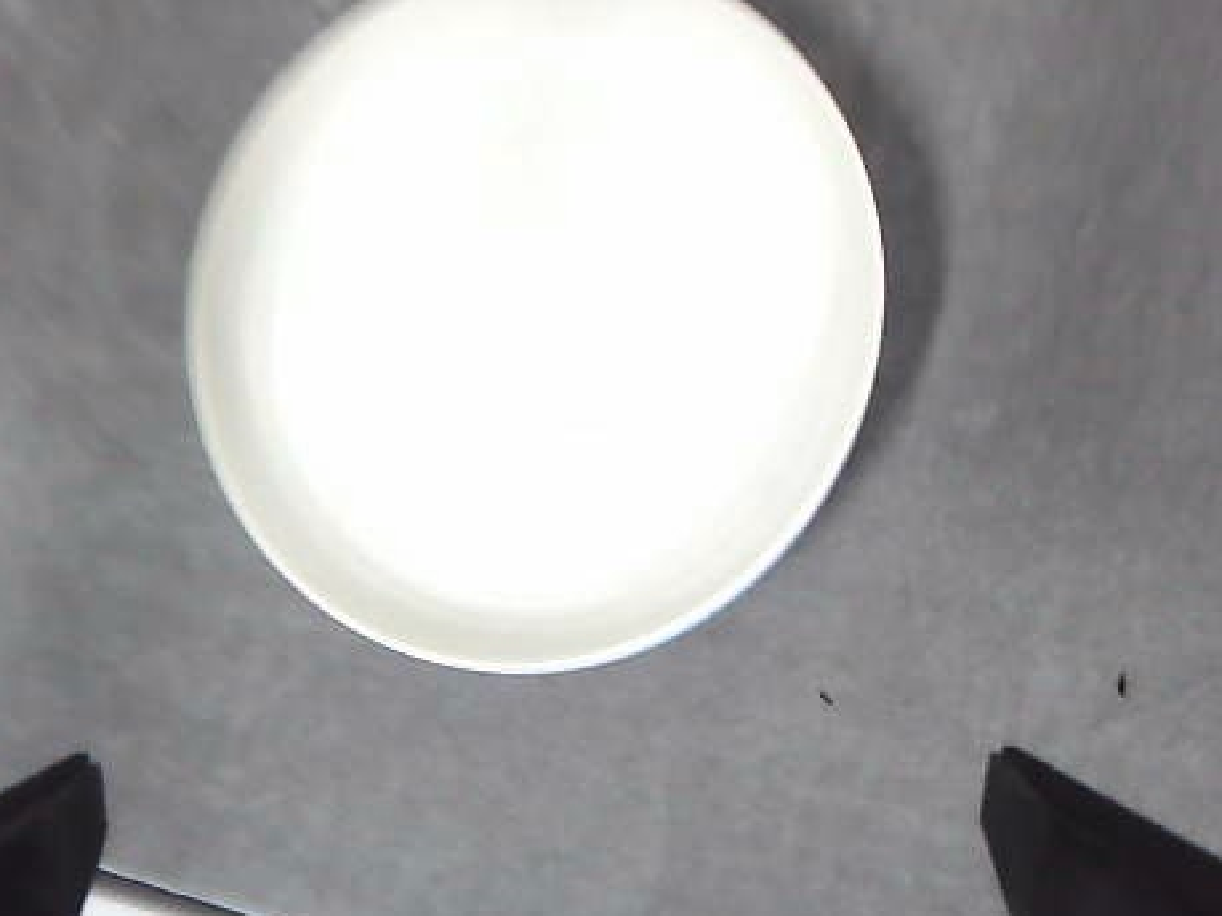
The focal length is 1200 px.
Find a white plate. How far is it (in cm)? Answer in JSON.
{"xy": [536, 307], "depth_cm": 36.3}
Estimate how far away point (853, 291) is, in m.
0.318
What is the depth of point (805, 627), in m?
0.339
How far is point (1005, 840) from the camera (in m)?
0.118
